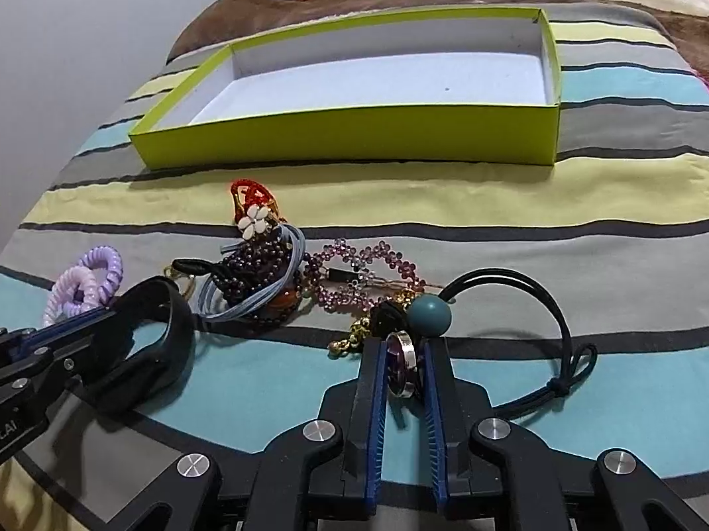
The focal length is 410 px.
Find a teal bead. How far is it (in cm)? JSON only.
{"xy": [427, 313], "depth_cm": 11.6}
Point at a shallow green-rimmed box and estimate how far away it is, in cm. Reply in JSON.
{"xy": [416, 83], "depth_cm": 25.4}
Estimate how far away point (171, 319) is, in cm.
14.2
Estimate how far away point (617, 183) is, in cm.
16.5
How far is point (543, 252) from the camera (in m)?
0.152
